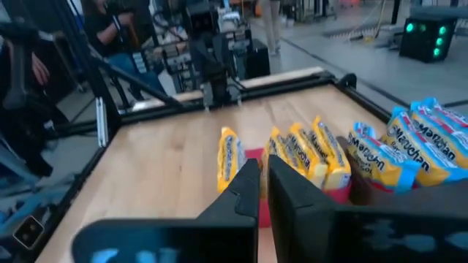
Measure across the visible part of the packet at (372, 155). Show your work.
Actual span: about 10.4 cm
Edges: (348, 136), (412, 186)
Span in the image = sqrt((412 - 348)^2 + (186 - 136)^2) = 81 px
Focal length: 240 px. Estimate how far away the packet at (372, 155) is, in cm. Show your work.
Distance from the camera = focal length * actual span / span in the image = 240 * 10.4 / 81 = 30.8 cm
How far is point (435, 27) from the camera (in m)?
2.58
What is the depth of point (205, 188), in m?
0.46
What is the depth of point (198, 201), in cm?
43.1
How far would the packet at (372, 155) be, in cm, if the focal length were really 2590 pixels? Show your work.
Distance from the camera = focal length * actual span / span in the image = 2590 * 10.4 / 81 = 332.5 cm
